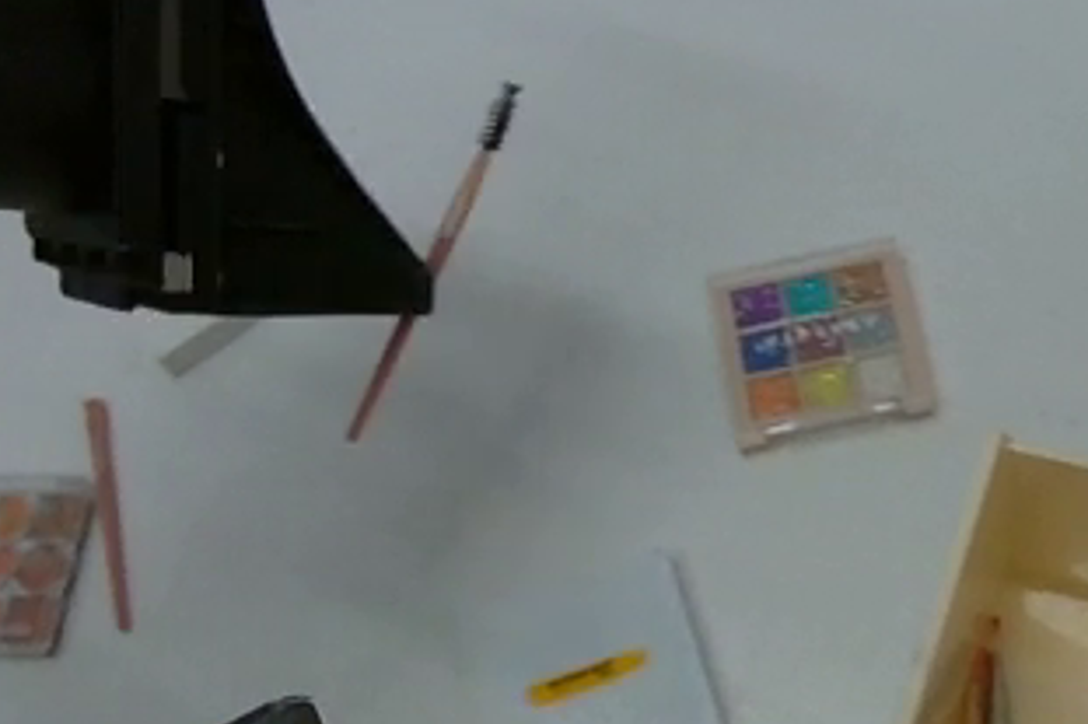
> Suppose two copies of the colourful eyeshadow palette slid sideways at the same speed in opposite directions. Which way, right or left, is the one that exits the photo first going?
right
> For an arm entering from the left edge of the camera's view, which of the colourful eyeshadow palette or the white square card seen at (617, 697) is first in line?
the white square card
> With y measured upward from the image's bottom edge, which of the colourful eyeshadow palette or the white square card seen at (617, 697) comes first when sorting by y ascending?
the white square card
